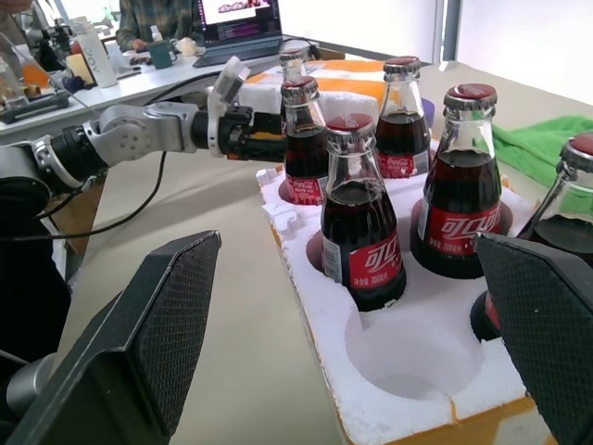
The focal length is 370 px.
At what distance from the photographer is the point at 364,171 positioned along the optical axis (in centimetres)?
19.8

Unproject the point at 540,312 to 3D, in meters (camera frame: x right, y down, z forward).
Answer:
(0.049, 0.018, 0.072)

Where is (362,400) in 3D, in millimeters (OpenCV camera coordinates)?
(30, 77, 159)

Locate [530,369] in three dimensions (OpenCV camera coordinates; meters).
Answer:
(0.048, 0.030, 0.074)

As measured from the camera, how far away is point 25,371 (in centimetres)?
43.6

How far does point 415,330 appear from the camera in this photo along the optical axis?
0.720 feet

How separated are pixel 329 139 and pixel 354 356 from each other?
0.116 meters

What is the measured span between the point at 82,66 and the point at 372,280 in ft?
5.196

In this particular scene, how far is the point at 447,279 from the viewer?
9.63 inches

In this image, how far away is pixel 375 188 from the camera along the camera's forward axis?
20.3cm

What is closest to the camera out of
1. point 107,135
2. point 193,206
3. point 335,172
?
point 335,172

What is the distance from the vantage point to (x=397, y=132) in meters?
0.303

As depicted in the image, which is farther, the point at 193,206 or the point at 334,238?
the point at 193,206

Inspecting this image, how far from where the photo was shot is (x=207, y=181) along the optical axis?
568mm

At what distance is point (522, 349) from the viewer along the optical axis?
0.078 m

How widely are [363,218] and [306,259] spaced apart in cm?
5.4

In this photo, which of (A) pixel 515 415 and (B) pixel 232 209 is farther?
(B) pixel 232 209

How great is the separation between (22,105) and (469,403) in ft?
5.104

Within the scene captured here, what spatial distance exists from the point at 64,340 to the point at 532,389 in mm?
399

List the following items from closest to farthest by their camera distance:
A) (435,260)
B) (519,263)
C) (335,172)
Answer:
(519,263) < (335,172) < (435,260)

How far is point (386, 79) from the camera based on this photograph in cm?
28.9

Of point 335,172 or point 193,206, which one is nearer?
point 335,172

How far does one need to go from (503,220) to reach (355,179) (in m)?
0.114
